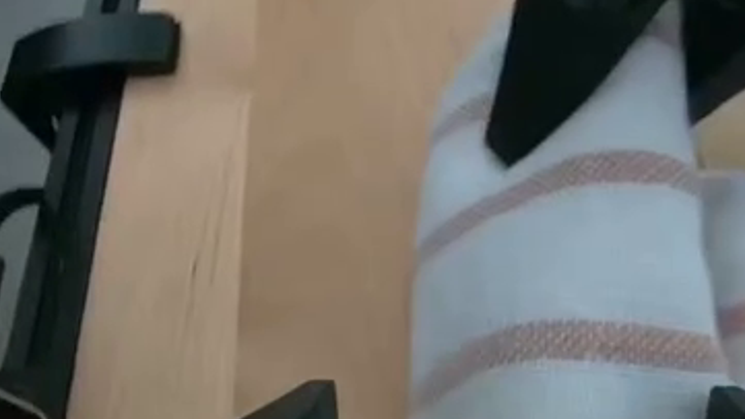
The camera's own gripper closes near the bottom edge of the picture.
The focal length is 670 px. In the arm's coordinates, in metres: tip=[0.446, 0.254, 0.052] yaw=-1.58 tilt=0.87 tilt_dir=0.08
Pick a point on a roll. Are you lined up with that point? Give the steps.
Roll: pixel (566, 372)
Where the gripper would land if lowered vertically: (530, 405)
Offset right in the picture: about 0.007 m
Offset up in the picture: about 0.004 m
Picture right, in the arm's axes = (cos(yaw), sin(yaw)) = (cos(-1.58), sin(-1.58)) = (-0.009, -1.000)
Picture up, in the arm's axes = (-sin(yaw), cos(yaw)) = (1.000, -0.009)
Move = offset right * picture right + offset up * picture up = 0.007 * (-0.009, -1.000) + 0.004 * (1.000, -0.009) = (0.004, -0.007) m
New position = tip + move = (0.446, 0.254) + (0.004, -0.007) = (0.450, 0.247) m
Length of the move = sqrt(0.004^2 + (-0.007)^2) = 0.008 m
Lined up (within 0.02 m)? 0.008 < 0.02, so yes
